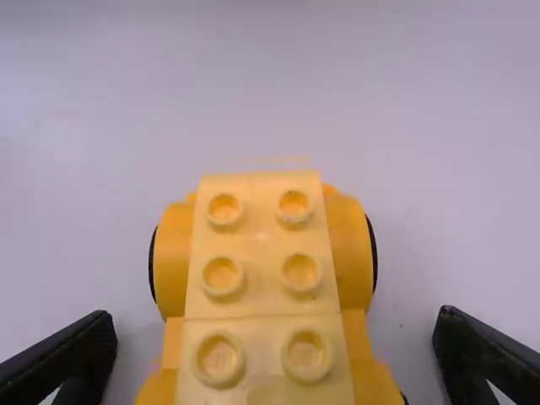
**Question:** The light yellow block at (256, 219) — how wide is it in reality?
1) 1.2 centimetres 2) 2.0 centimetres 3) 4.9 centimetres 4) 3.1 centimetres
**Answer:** 4

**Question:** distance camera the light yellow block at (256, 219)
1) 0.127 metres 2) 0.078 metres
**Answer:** 2

